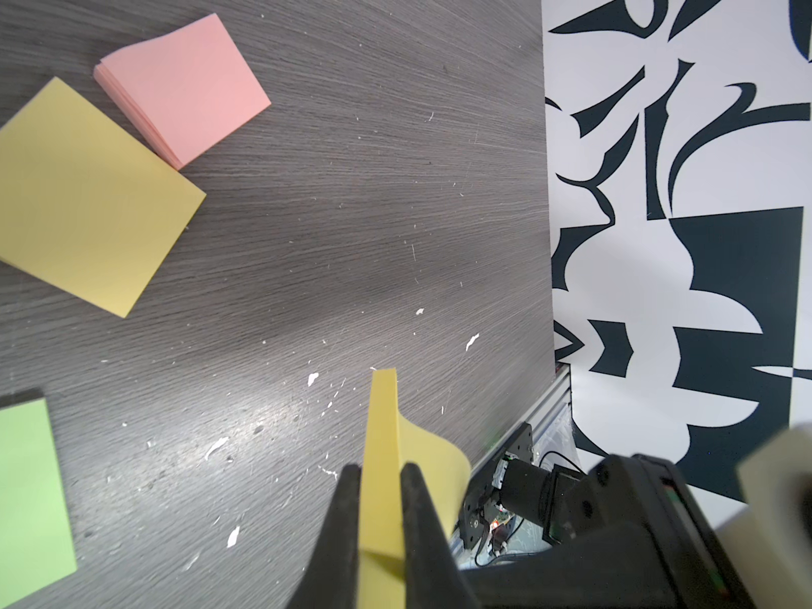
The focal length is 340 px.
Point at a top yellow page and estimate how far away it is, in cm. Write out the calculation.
Position in the image: (65, 199)
Opposite edges: (17, 267), (112, 122)
Size in pixels = √((112 - 17)² + (267 - 122)²) = 173 px
Real size ≈ 7.4 cm
Depth = focal length · real size / size in pixels = 340 · 7.4 / 173 = 14.5 cm
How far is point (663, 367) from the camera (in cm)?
58.6
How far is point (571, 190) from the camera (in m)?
0.636
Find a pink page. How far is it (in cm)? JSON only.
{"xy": [183, 74], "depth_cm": 18.0}
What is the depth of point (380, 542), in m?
0.067
